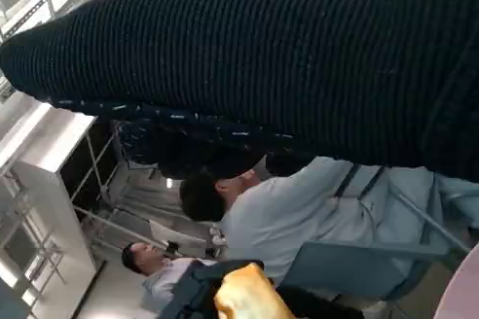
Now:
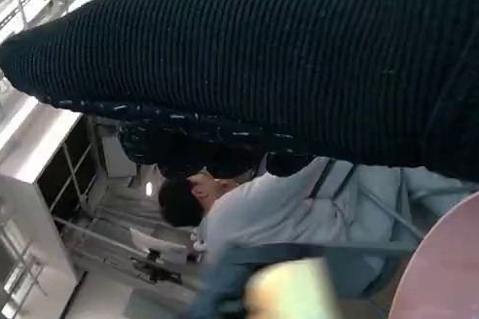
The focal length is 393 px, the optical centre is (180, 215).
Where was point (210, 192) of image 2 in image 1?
[233, 187]
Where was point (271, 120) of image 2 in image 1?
on the gripper
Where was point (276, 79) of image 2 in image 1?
on the gripper
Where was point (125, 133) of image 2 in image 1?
on the gripper
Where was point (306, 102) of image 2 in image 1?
on the gripper
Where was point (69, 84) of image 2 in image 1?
on the gripper
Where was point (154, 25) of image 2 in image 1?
moved
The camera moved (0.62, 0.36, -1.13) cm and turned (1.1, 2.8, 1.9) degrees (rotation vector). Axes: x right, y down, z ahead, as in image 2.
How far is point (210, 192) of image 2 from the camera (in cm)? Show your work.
In image 1: (233, 187)
Lens distortion: small
Without the rotation = (233, 187) rotated by (-1.1, -2.8, -1.9) degrees = (213, 193)
Parallax in x = 213 − 210 = 3 px, too small to triangulate
Depth ≈ 123.1 cm
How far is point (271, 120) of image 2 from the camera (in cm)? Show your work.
In image 1: it moves with the camera, so can't triangulate
Depth ≈ 7.6 cm
